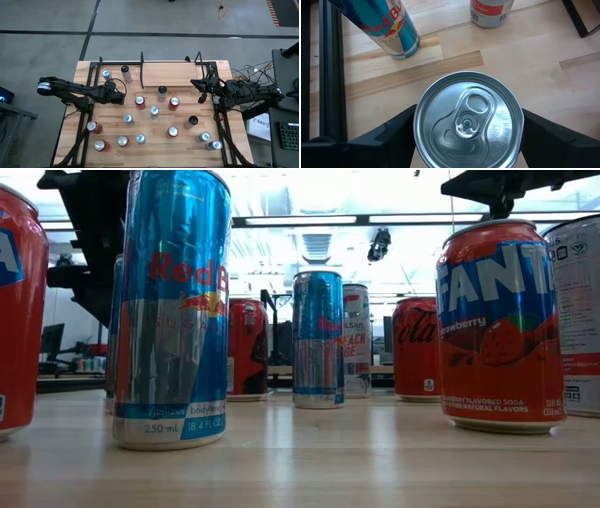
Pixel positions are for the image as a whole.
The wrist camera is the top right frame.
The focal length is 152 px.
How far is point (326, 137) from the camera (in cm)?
18.2
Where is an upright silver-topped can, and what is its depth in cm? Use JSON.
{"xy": [468, 123], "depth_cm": 7.7}
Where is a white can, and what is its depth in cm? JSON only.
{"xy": [490, 11], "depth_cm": 18.4}
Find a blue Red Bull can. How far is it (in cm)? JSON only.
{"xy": [392, 28], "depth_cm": 15.4}
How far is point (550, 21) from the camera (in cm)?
21.5
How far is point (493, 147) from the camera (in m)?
0.07
